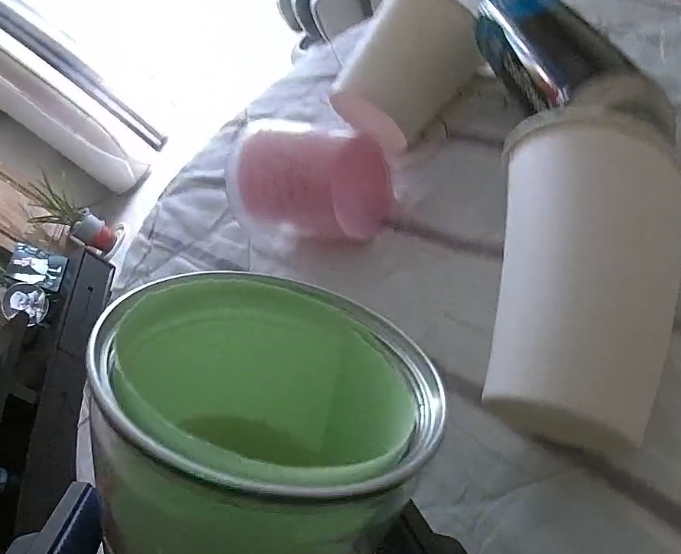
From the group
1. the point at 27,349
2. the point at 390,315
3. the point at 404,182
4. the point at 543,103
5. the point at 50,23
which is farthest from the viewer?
the point at 50,23

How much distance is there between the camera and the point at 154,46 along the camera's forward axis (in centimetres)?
260.9

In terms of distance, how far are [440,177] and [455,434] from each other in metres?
0.136

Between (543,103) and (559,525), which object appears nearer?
(559,525)

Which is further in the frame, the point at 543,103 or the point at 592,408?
the point at 543,103

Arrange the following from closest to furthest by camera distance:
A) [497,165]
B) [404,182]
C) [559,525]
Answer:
[559,525], [497,165], [404,182]

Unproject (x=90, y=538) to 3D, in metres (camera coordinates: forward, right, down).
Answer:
(0.081, -0.053, 0.056)

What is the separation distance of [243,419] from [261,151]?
0.156 meters

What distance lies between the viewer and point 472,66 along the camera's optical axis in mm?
255

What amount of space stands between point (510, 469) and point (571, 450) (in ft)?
0.074

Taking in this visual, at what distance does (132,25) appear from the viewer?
8.109 ft

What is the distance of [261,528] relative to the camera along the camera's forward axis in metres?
0.066

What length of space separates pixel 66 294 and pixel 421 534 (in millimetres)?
1913

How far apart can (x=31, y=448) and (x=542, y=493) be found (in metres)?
1.544

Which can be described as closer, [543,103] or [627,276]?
[627,276]

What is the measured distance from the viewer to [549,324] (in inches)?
4.53

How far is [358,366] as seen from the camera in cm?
11.5

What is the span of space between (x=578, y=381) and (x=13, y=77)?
2.647 m

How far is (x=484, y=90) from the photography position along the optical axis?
265mm

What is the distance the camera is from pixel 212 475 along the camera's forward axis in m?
0.063

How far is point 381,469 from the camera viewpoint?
0.078 meters

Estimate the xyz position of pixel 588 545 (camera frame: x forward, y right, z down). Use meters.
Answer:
(0.116, 0.084, 0.076)

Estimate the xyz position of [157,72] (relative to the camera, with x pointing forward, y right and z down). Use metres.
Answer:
(2.751, -1.102, -1.404)
